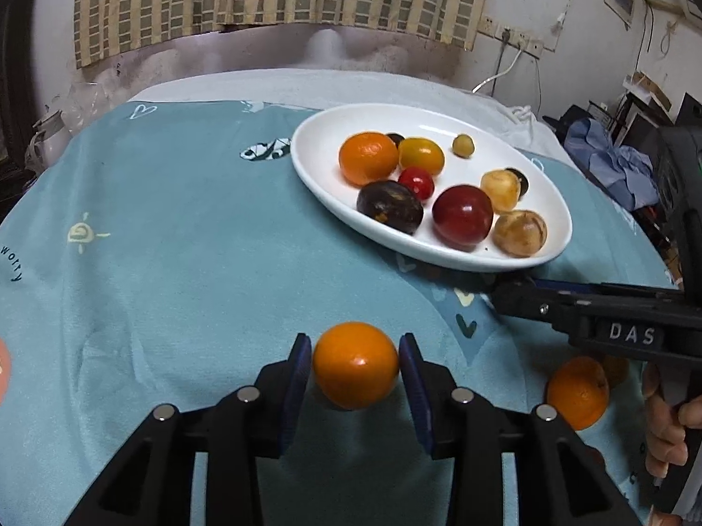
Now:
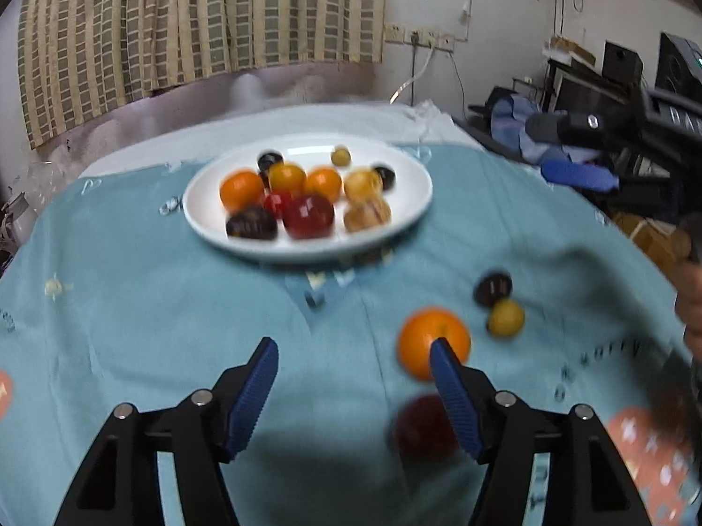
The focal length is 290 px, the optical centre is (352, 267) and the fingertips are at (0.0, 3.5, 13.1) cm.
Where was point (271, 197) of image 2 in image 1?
[410, 176]
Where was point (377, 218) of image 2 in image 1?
[539, 237]
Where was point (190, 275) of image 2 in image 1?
[300, 253]
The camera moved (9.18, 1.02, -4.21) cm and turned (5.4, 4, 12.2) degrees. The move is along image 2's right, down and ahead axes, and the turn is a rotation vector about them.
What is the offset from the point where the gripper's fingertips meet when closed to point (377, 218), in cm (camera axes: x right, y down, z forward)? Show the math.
Same point in image 1: (539, 237)
Lens distortion: too large to triangulate
Depth ≈ 22.1 cm
Right of the camera = (x - centre x) × depth / focal length = (377 - 352) × 22.1 / 290 = 1.9 cm
Down from the camera = (y - centre y) × depth / focal length = (218 - 267) × 22.1 / 290 = -3.7 cm
From the fingertips = (right, down, depth) - fingertips = (1.9, -3.7, 22.1) - (0.0, 3.5, 13.1) = (1.9, -7.2, 9.0) cm
Would the fingertips close on that exact spot? no
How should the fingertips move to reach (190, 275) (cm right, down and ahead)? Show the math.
Same point in image 1: (300, 253)
Lens distortion: too large to triangulate
Depth ≈ 21.7 cm
Right of the camera ≈ -13.7 cm
Down from the camera ≈ 0.7 cm
From the fingertips = (right, down, depth) - fingertips = (-13.7, 0.7, 21.7) - (0.0, 3.5, 13.1) = (-13.7, -2.8, 8.6) cm
Would the fingertips close on that exact spot? no
